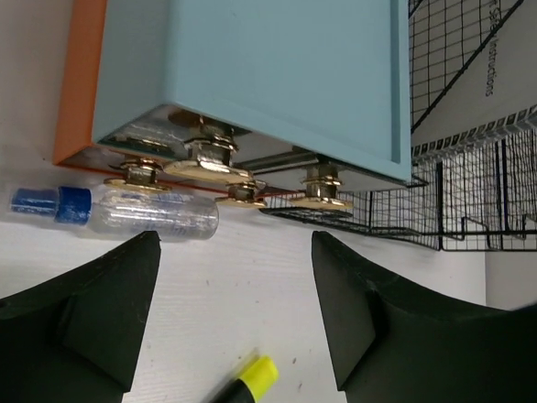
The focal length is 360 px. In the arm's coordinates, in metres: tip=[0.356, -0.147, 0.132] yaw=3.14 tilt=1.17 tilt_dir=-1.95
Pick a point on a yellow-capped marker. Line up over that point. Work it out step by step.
Yellow-capped marker: pixel (245, 391)
Where the gripper would land: (118, 243)
Error right in the image ≈ 0.102 m
Error up in the image ≈ -0.117 m
Image right, in the arm's axes = (cos(yaw), sin(yaw)) = (cos(3.14), sin(3.14)) = (-1.000, 0.002)
Image up, in the arm's axes = (-sin(yaw), cos(yaw)) = (-0.002, -1.000)
Move = error right * image right + error up * image up = 0.102 * (-1.000, 0.002) + (-0.117) * (-0.002, -1.000) = (-0.102, 0.117) m
Target = tip + move = (0.356, -0.147) + (-0.102, 0.117) = (0.254, -0.030) m
Distance to move = sqrt((-0.102)^2 + 0.117^2) = 0.155 m
Lined up to begin with (within 0.02 m)? 0.155 >= 0.02, so no
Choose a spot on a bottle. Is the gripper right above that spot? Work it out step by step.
Bottle: pixel (106, 210)
Where the gripper would land: (118, 243)
Error right in the image ≈ -0.017 m
Error up in the image ≈ 0.020 m
Image right, in the arm's axes = (cos(yaw), sin(yaw)) = (cos(3.14), sin(3.14)) = (-1.000, 0.002)
Image up, in the arm's axes = (-sin(yaw), cos(yaw)) = (-0.002, -1.000)
Move = error right * image right + error up * image up = -0.017 * (-1.000, 0.002) + 0.020 * (-0.002, -1.000) = (0.017, -0.020) m
Target = tip + move = (0.356, -0.147) + (0.017, -0.020) = (0.373, -0.167) m
Distance to move = sqrt(0.017^2 + (-0.020)^2) = 0.026 m
Lined up (within 0.02 m)? 0.026 >= 0.02, so no
